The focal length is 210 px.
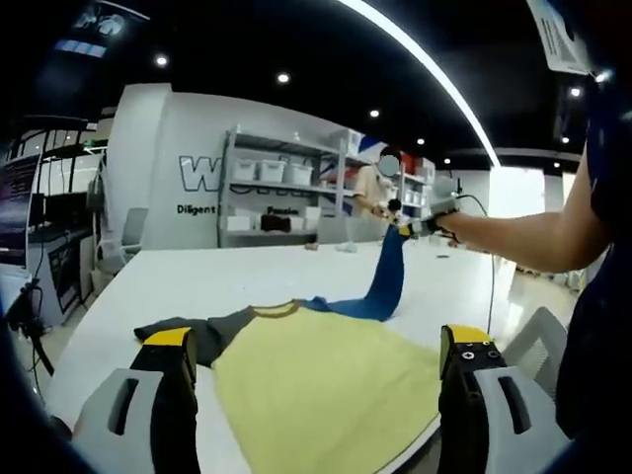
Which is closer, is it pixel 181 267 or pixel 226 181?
pixel 181 267

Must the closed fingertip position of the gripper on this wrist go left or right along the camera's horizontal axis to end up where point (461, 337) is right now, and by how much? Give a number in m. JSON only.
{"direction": "right", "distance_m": 0.078}

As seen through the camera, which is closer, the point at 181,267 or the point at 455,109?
the point at 181,267

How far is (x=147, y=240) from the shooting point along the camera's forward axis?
196.5 centimetres

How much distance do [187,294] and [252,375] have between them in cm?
35.9

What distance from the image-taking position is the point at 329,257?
109.9 centimetres

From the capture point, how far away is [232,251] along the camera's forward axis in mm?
1055

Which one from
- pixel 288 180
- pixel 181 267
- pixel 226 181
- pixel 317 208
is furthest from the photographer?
pixel 317 208

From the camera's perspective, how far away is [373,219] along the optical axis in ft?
6.04

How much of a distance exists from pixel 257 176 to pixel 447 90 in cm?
251.6

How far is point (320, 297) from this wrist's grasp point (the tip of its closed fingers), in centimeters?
43.7

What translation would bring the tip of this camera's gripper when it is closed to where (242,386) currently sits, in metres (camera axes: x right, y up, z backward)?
(-0.109, -0.165, -0.106)

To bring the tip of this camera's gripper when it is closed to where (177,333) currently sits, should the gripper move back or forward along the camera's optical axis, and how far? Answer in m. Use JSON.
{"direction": "back", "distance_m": 0.036}

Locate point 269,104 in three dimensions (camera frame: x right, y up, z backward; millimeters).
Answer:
(-769, 1995, -2644)

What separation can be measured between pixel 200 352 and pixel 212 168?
264.0 cm

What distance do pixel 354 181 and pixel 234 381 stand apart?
3364mm

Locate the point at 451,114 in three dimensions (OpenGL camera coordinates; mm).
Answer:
(2485, 2315, -2879)

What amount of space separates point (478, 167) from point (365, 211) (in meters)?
4.71

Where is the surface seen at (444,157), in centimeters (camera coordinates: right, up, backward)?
(350.2, 222.3, -484.3)

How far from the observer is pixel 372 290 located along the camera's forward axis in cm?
53.8

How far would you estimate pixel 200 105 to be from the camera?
2084 millimetres

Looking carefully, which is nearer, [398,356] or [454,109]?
[398,356]

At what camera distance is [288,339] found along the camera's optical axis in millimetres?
368

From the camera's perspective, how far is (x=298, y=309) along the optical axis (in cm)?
49.4

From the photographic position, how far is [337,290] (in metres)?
0.65

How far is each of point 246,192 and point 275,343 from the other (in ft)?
8.70

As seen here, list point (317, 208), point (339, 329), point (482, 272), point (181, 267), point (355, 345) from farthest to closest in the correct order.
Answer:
1. point (317, 208)
2. point (482, 272)
3. point (181, 267)
4. point (339, 329)
5. point (355, 345)
